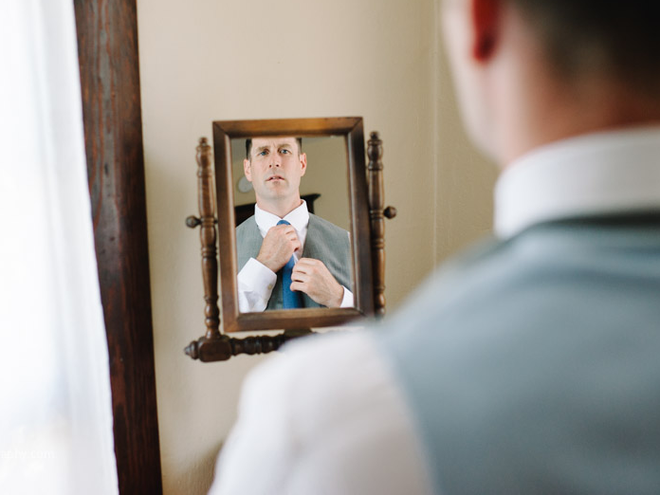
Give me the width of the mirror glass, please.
Approximately 24.0 centimetres.

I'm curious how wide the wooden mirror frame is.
I'd say 33.1 centimetres.

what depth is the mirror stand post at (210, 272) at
Depth: 105.1 centimetres.

